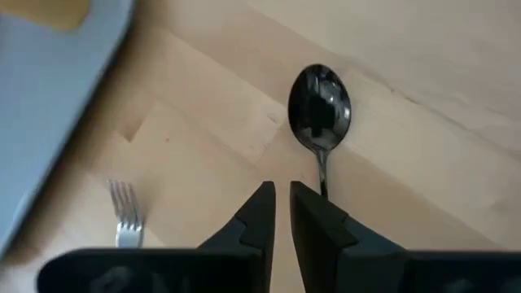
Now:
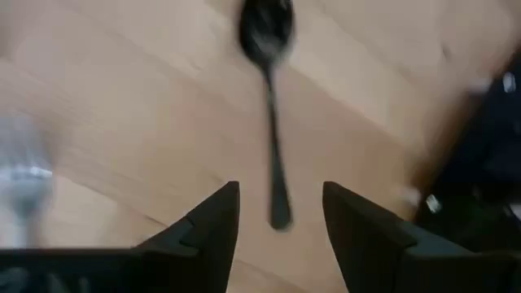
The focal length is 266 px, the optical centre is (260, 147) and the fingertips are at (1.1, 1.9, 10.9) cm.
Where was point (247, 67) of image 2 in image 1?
[301, 150]
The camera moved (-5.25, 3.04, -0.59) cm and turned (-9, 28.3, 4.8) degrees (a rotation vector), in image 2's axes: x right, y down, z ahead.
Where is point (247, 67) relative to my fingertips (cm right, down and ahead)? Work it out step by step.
Match in image 1: (301, 150)
Lens distortion: small
Corrected for the turn = (301, 150) rotated by (9, -28.3, -4.8) degrees = (163, 108)
Shift in x = 163 − 247 = -84 px
Pixels from centre = 163 − 260 = -97 px
Depth = (focal length × move right − pixels from centre × move ahead) ÷ shift = (266 × (-5.25) − (-97) × (-0.59)) ÷ (-84) = (-1396.5 − 57.23) ÷ (-84) = -1453.73 ÷ (-84) = 17.3 cm
Right of the camera = (x − centre x) × depth ÷ focal length = (247 − 260) × 17.3 ÷ 266 = -0.8 cm
Down from the camera = (y − centre y) × depth ÷ focal length = (67 − 147) × 17.3 ÷ 266 = -5.2 cm
Offset = (right, down, depth) − fingertips = (-0.8, -5.2, 17.3) − (1.1, 1.9, 10.9) = (-1.9, -7.1, 6.4) cm
Between the fingers? no
